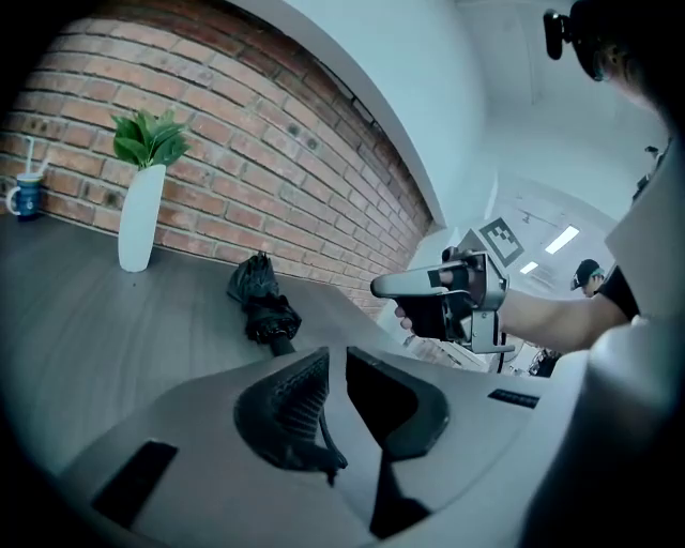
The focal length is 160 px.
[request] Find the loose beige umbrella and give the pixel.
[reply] Not in the image.
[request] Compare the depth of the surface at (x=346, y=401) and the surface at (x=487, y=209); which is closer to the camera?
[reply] surface at (x=346, y=401)
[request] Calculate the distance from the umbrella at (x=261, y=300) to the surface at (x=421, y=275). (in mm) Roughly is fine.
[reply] 247
